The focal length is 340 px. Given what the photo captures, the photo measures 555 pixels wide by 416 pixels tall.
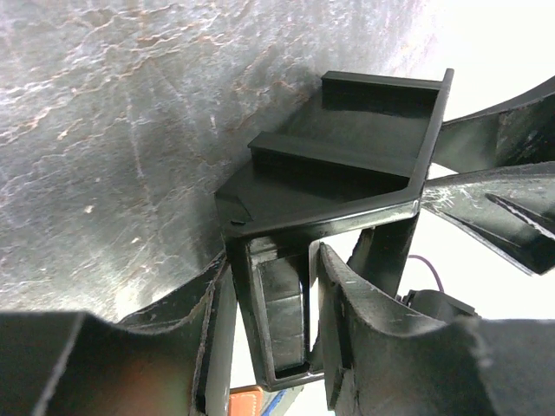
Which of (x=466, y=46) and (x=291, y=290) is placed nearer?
(x=291, y=290)

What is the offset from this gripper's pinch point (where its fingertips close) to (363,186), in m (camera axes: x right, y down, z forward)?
(0.034, -0.028, -0.016)

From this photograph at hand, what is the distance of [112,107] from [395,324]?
0.109 meters

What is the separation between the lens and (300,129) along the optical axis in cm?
18.4

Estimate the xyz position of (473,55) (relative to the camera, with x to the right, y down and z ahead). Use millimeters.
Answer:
(308, -247, 543)

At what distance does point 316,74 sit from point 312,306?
0.149 m

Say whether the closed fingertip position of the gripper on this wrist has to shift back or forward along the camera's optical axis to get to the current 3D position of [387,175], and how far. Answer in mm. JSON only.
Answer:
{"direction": "back", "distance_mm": 22}

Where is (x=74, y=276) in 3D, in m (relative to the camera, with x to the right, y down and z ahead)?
(-0.076, 0.024, 0.122)

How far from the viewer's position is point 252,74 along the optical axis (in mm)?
169

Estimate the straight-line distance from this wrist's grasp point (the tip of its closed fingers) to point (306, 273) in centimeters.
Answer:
1.9

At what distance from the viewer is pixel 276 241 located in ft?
0.383

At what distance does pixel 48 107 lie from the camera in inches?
3.87

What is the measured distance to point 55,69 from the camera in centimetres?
9.7

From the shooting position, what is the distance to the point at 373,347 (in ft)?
0.177

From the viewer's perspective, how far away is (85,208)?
11.8 cm

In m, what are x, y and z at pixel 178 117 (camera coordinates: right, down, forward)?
(-0.043, -0.038, 0.139)

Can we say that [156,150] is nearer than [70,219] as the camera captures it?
No

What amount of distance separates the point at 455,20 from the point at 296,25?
471 mm

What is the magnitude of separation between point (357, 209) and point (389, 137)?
0.062 meters

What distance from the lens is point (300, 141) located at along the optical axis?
0.156 metres

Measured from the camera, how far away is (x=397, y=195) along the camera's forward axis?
116 mm

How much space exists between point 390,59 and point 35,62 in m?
0.316

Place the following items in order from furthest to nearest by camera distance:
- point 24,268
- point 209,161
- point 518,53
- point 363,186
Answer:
point 518,53
point 209,161
point 363,186
point 24,268

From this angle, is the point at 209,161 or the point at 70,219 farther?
the point at 209,161

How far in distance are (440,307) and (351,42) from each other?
324 millimetres

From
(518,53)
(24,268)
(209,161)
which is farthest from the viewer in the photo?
(518,53)

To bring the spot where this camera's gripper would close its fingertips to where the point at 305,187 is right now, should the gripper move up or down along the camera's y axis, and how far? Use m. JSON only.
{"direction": "up", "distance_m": 0.028}
